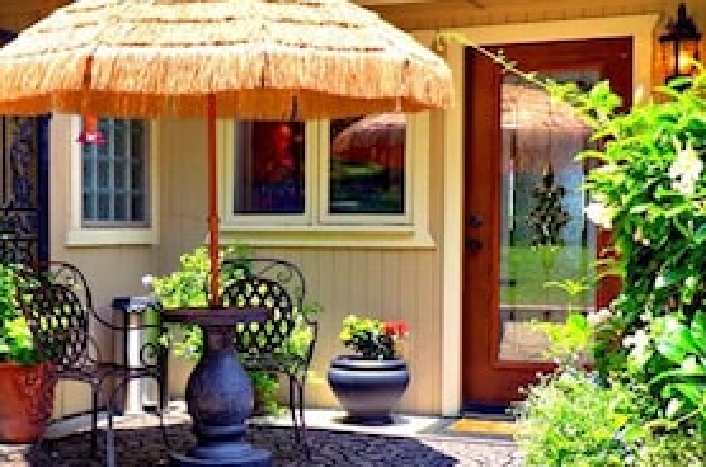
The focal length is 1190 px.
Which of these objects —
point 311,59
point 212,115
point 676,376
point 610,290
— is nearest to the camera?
point 676,376

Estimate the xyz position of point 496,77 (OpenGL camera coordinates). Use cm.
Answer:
(81, 89, -705)

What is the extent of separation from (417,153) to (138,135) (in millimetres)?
1853

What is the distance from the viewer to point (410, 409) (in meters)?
7.09

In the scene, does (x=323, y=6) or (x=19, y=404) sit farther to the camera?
(x=19, y=404)

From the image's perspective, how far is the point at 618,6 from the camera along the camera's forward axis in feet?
21.6

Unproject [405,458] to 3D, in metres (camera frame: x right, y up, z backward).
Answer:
(0.25, -1.10, -5.83)

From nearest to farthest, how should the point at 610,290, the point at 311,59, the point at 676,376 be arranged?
the point at 676,376 < the point at 311,59 < the point at 610,290

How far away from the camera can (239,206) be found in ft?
24.4

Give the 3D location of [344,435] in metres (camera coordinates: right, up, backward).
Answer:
(-0.05, -1.10, -6.43)

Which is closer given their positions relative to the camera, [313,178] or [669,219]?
[669,219]

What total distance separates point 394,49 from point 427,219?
2.09 m

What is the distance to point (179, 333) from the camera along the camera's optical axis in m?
7.14

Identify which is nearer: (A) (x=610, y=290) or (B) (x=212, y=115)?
(B) (x=212, y=115)

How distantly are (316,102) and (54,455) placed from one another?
222 centimetres

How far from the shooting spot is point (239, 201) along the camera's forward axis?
7456 mm

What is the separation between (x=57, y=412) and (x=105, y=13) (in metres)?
2.77

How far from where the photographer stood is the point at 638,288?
4.02 meters

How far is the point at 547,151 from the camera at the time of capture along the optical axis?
7.01 m

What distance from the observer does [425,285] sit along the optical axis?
6966 millimetres

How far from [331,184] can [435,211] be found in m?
0.69

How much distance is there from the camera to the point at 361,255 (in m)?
7.11

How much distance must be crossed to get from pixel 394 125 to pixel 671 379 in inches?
142
